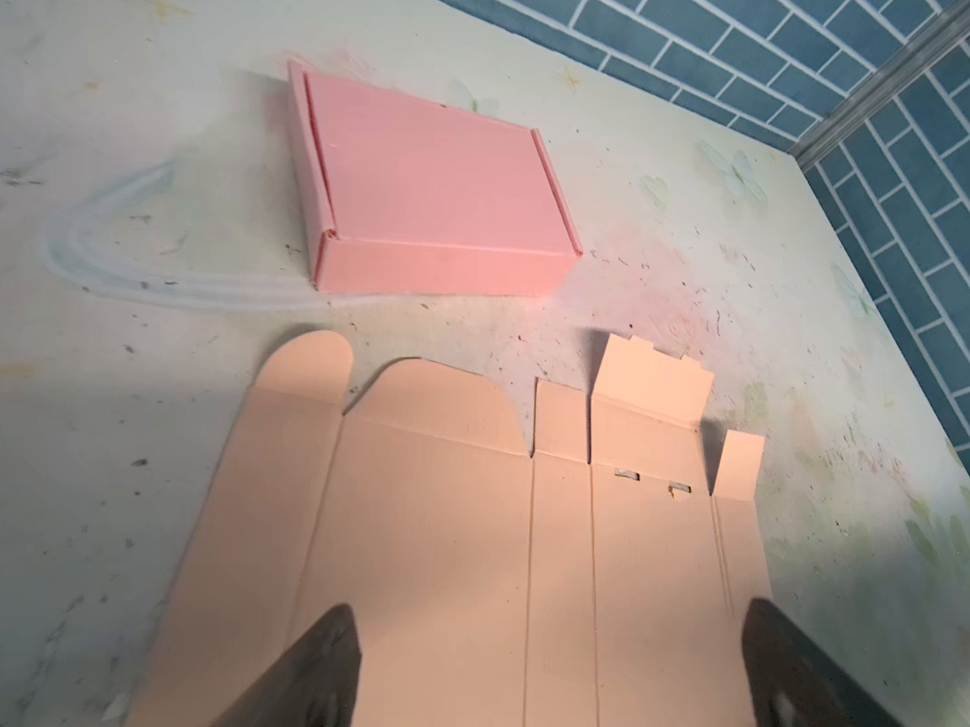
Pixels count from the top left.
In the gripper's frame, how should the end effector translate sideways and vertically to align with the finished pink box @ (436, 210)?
Left: 5.7 cm and up: 4.5 cm.
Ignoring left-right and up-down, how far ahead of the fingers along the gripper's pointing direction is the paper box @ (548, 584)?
Approx. 9.9 cm.
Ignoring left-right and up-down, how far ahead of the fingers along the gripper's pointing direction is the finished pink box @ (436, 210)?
Approx. 19.1 cm.
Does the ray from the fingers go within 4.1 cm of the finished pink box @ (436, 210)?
No.
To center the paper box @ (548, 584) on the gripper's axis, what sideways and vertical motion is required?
Right: 0.3 cm and down: 11.4 cm.
